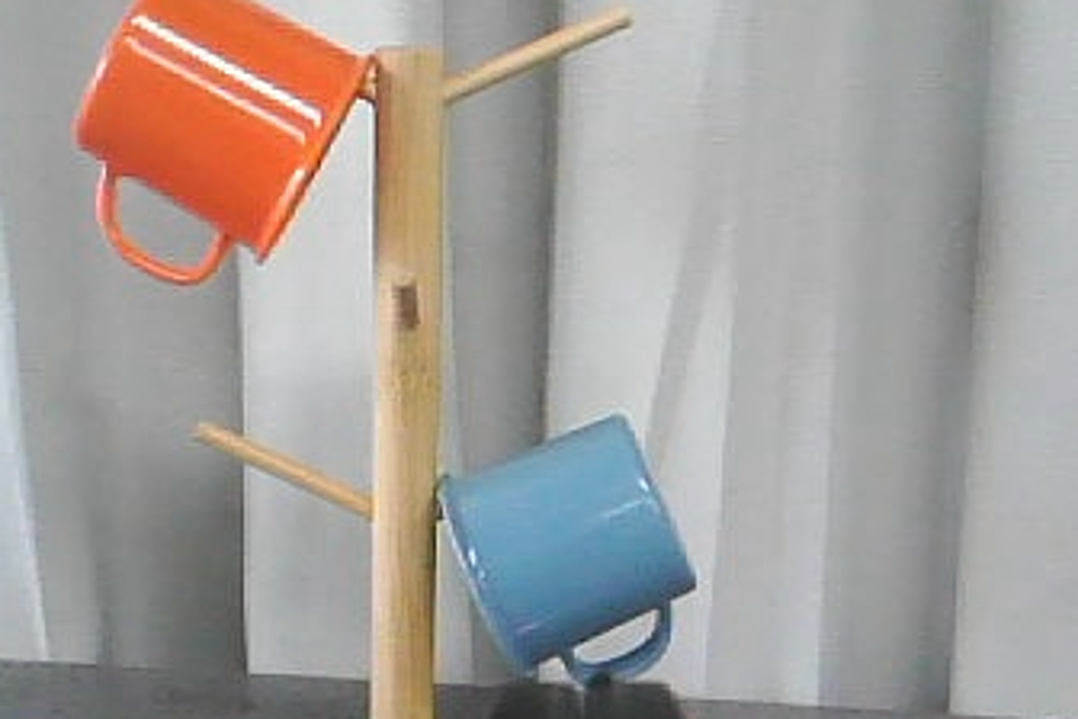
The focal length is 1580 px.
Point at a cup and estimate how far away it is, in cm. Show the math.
Position in the image: (216, 101)
Endpoints: (93, 81), (304, 189)
Size in pixels = sqrt((304 - 93)**2 + (189 - 81)**2) = 237 px
Real size ~ 6.6 cm
Depth = focal length * real size / size in pixels = 1580 * 6.6 / 237 = 44.0 cm
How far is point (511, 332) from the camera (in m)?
0.693
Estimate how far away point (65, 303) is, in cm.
67.7
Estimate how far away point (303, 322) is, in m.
0.662
